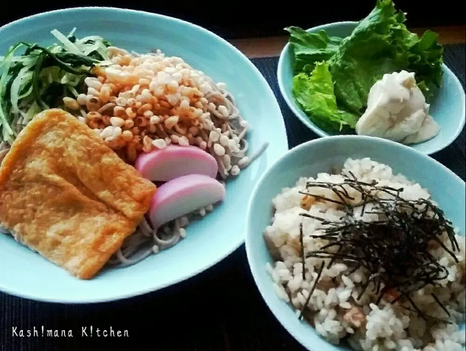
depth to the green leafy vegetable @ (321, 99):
50.9 centimeters
